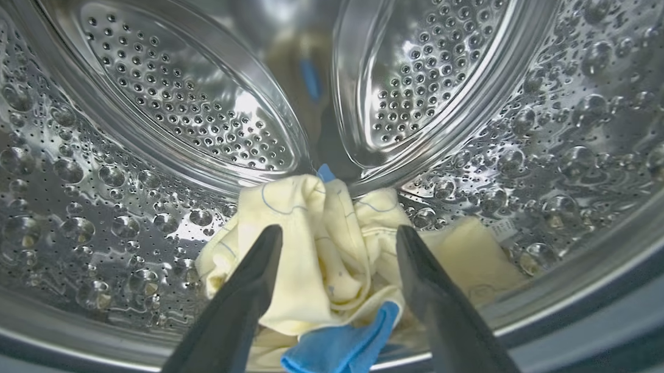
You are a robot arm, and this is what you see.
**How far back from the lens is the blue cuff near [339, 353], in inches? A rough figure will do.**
The camera is 6 in from the blue cuff near [339, 353].

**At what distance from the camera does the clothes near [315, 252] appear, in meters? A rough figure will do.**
Somewhere near 0.19 m.

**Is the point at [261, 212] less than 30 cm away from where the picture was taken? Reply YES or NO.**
YES.

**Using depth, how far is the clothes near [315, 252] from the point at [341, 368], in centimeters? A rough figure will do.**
Around 7 cm, point to point.

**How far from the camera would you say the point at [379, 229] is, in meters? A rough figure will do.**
Roughly 0.23 m from the viewpoint.

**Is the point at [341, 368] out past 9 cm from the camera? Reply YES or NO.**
YES.

